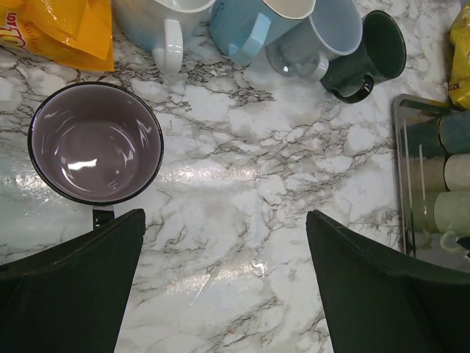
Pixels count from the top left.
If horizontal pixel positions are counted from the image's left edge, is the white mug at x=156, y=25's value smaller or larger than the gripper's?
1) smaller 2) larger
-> 1
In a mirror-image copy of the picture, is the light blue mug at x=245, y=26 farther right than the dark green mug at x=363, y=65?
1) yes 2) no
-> 1
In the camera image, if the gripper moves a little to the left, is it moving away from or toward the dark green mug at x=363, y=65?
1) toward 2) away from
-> 2
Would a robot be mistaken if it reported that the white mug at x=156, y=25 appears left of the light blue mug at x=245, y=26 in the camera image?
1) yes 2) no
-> 2
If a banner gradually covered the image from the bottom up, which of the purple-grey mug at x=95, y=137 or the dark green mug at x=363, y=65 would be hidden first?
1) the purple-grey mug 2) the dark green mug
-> 1
